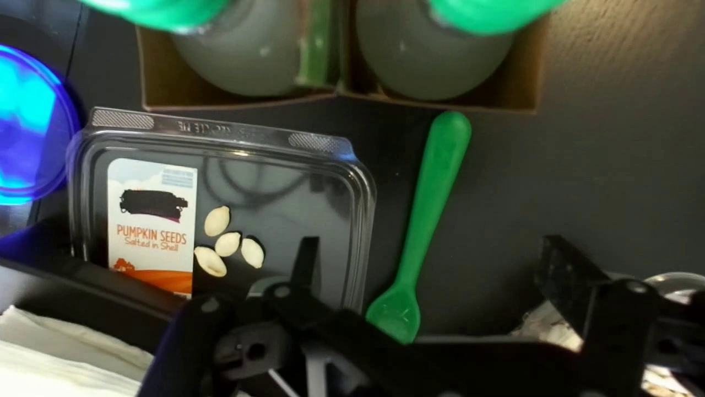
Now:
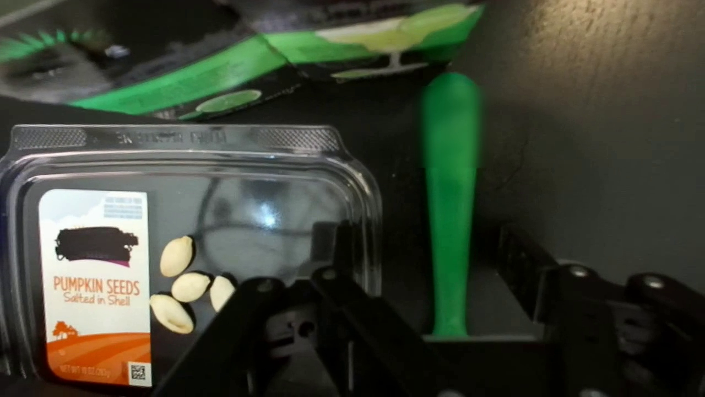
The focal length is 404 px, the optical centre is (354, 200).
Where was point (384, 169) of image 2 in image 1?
[381, 172]
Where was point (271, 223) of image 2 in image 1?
[292, 201]
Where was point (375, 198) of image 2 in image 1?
[372, 194]
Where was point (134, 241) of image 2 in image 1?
[184, 204]
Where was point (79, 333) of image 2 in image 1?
[136, 268]
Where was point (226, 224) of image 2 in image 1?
[257, 199]
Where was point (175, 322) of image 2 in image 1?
[214, 268]
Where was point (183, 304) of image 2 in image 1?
[220, 257]
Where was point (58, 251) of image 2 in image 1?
[122, 206]
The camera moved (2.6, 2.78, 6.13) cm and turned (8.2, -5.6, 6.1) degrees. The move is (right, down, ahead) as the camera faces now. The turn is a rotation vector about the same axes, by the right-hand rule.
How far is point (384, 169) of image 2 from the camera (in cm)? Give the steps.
Match in image 1: (381, 172)
Lens distortion: small
With the camera's turn undone = (381, 172) rotated by (-8.2, 5.6, -6.1) degrees = (421, 225)
Disparity in y = 225 - 169 = 56 px
Pixels from centre = 225 - 200 = 25 px
Depth = (focal length · move down - pixels from centre · move ahead) / disparity = (404 · 2.78 - 25 · 6.13) / 56 = (1123.12 - 153.25) / 56 = 969.87 / 56 = 17.3 cm
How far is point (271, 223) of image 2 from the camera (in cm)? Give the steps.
Match in image 1: (292, 201)
Lens distortion: small
With the camera's turn undone = (292, 201) rotated by (-8.2, 5.6, -6.1) degrees = (335, 263)
Disparity in x = 335 - 271 = 64 px
Pixels from centre = 335 - 354 = -19 px
Depth = (focal length · move right - pixels from centre · move ahead) / disparity = (404 · 2.6 - (-19) · 6.13) / 64 = (1050.4 - (-116.47)) / 64 = 1166.87 / 64 = 18.2 cm
